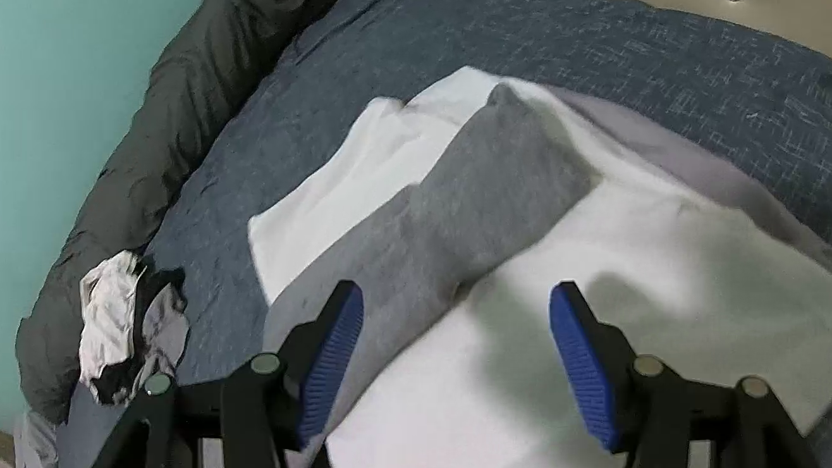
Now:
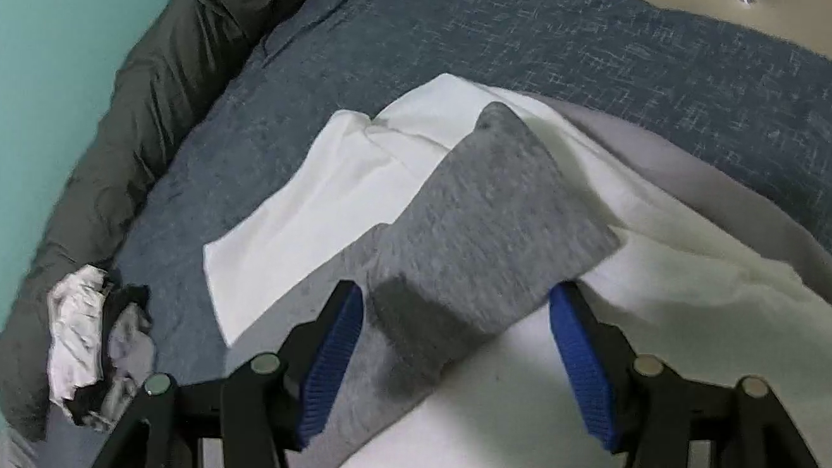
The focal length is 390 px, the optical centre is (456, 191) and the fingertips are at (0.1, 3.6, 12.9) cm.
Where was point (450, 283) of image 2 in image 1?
[465, 219]
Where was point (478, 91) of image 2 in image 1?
[492, 80]
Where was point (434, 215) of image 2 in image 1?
[453, 170]
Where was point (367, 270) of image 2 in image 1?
[400, 218]
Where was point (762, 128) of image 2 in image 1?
[742, 110]
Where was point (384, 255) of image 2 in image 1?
[415, 204]
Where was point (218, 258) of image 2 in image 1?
[262, 229]
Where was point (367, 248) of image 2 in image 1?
[401, 202]
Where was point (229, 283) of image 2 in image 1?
[271, 250]
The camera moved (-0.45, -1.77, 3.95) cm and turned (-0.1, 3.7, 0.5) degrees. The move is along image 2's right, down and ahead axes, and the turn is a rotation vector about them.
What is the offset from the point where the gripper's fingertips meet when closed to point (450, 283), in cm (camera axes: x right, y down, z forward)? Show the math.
Match in image 1: (465, 219)
Lens distortion: small
With the camera's turn undone = (465, 219) rotated by (0.1, -3.7, -0.5) degrees = (440, 218)
Disparity in y = 218 - 283 = -65 px
Pixels from centre = 218 - 191 = 27 px
Depth = (focal length · move down - pixels from centre · move ahead) / disparity = (390 · (-1.77) - 27 · 3.95) / (-65) = (-690.3 - 106.65) / (-65) = -796.95 / (-65) = 12.3 cm
Right of the camera = (x - centre x) · depth / focal length = (450 - 456) · 12.3 / 390 = -0.2 cm
Down from the camera = (y - centre y) · depth / focal length = (283 - 191) · 12.3 / 390 = 2.9 cm
Offset = (right, down, depth) - fingertips = (-0.2, 2.9, 12.3) - (0.1, 3.6, 12.9) = (-0.3, -0.7, -0.6) cm
Between the fingers? yes
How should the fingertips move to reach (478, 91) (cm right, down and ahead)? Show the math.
Match in image 1: (492, 80)
Lens distortion: too large to triangulate
Estimated depth ≈ 18.5 cm
Right of the camera ≈ 1.1 cm
Down from the camera ≈ -4.9 cm
Offset = (right, down, depth) - fingertips = (1.1, -4.9, 18.5) - (0.1, 3.6, 12.9) = (1.0, -8.5, 5.6) cm
Between the fingers? no
